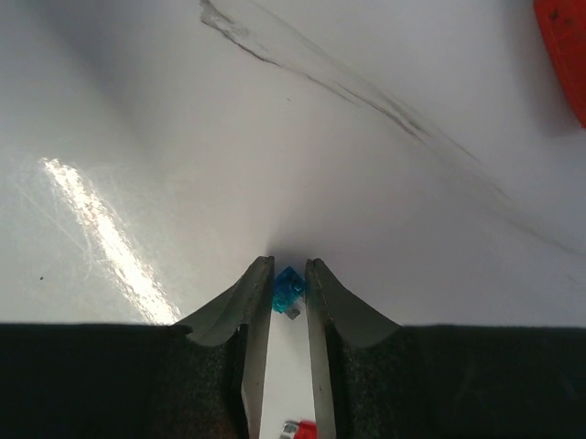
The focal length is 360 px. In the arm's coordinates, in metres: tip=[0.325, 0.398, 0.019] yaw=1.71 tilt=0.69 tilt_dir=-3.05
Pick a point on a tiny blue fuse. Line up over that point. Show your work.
Tiny blue fuse: at (287, 288)
Where the gripper would land: (281, 262)
Error right in the image ≈ 0.003 m
Error up in the image ≈ -0.009 m
Image right, in the arm's axes = (cos(yaw), sin(yaw)) = (cos(1.71), sin(1.71)) = (-0.139, 0.990)
Image up, in the arm's axes = (-sin(yaw), cos(yaw)) = (-0.990, -0.139)
Move = error right × image right + error up × image up = 0.003 × (-0.139, 0.990) + (-0.009) × (-0.990, -0.139) = (0.008, 0.004) m
New position = tip + move = (0.325, 0.398) + (0.008, 0.004) = (0.333, 0.402) m
Length of the move = √(0.008² + 0.004²) = 0.009 m
Lined up to begin with (within 0.02 m)? 0.009 < 0.02, so yes
